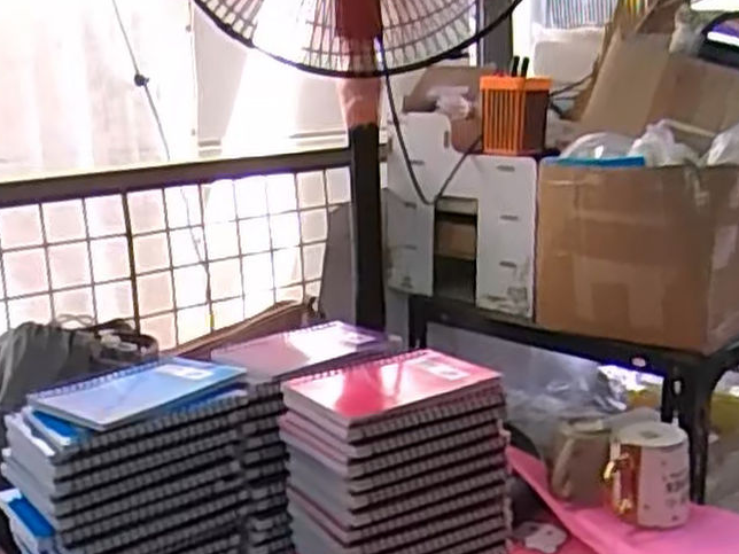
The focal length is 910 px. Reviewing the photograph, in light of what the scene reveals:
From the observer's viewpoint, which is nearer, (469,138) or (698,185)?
(698,185)

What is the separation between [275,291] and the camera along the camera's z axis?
4.242ft

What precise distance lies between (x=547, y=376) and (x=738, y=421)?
14.23 inches

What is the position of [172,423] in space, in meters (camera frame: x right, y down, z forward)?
(-0.130, 0.097, 0.600)

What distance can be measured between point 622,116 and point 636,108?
0.065ft

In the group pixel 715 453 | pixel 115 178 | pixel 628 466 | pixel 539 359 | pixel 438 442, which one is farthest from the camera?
pixel 539 359

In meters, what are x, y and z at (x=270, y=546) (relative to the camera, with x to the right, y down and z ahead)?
(-0.073, 0.196, 0.668)

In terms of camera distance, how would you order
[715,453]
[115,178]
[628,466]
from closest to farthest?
1. [628,466]
2. [115,178]
3. [715,453]

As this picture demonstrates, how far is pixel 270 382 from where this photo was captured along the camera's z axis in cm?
65.0

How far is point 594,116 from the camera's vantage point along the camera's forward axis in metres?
1.215

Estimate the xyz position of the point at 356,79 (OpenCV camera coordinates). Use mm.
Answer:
(-14, -212, 979)

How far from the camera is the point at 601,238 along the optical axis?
108.9 centimetres

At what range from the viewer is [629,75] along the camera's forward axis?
116.6cm

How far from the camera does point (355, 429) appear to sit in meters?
0.565

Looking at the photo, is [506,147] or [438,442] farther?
[506,147]

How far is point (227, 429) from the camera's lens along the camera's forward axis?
629mm

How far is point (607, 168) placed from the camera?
3.478ft

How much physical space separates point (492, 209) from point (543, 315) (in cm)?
16.6

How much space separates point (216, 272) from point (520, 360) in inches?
23.33

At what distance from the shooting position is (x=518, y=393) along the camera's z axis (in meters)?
1.610

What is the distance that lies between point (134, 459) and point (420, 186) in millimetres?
840

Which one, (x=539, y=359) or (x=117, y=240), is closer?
(x=117, y=240)

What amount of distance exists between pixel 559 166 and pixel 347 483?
0.637 m
